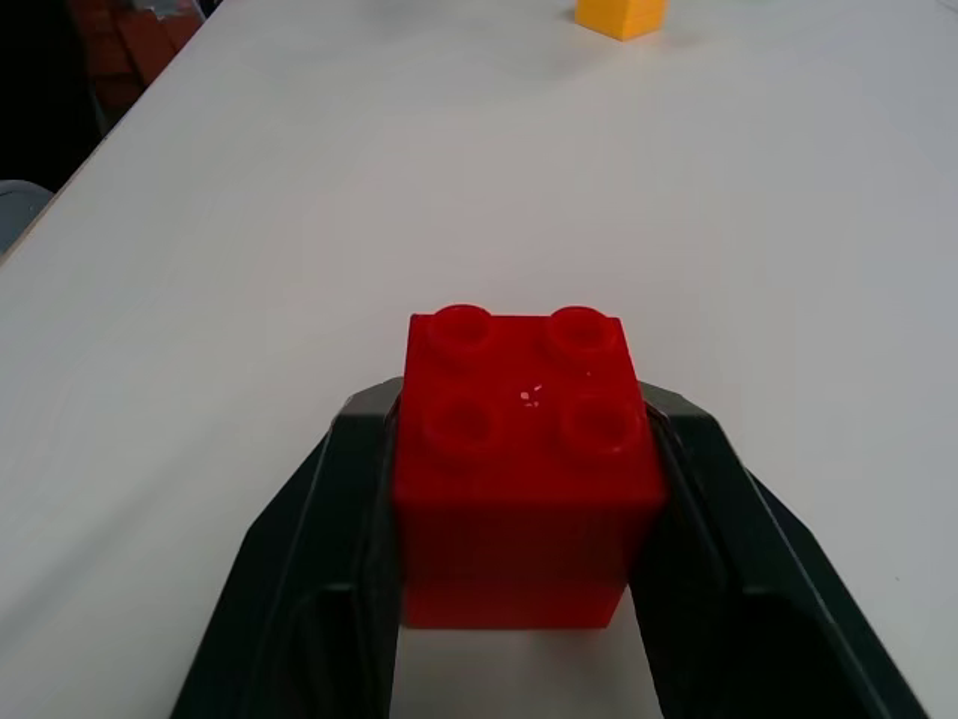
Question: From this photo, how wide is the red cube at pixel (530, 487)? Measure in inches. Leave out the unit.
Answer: 1.2

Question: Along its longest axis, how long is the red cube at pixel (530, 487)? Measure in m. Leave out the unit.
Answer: 0.046

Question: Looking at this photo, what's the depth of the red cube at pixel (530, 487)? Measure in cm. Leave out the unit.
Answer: 6.6

